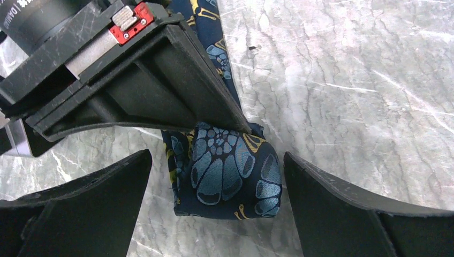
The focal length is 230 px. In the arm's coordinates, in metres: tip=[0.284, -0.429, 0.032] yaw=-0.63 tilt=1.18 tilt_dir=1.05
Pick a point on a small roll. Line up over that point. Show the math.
Small roll: pixel (230, 171)
Going straight down, the gripper lands at: (216, 157)
Gap right in the picture: about 0.015 m
Gap up in the picture: about -0.012 m
Picture right, in the arm's axes = (cos(yaw), sin(yaw)) = (cos(-0.63), sin(-0.63)) = (0.808, -0.589)
Picture up, in the arm's axes = (-sin(yaw), cos(yaw)) = (0.589, 0.808)
Move = gap right * picture right + gap up * picture up = 0.015 * (0.808, -0.589) + (-0.012) * (0.589, 0.808) = (0.005, -0.019) m
New position = tip + move = (0.284, -0.429) + (0.005, -0.019) = (0.289, -0.448) m
Distance to move = sqrt(0.005^2 + (-0.019)^2) = 0.01965 m
Lined up to begin with (within 0.02 m)? 0.01965 < 0.02, so yes
